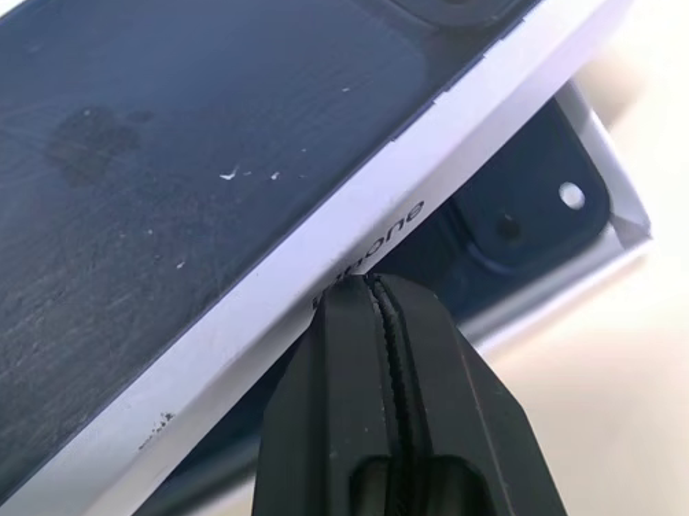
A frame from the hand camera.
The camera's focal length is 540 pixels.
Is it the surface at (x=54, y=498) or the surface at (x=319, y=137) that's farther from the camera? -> surface at (x=319, y=137)
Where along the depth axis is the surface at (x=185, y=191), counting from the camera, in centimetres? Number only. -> 9.0
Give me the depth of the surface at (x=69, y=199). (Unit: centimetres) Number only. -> 9.0
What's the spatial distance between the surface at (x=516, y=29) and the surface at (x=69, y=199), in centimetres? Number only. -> 8.4
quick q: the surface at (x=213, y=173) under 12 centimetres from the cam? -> yes
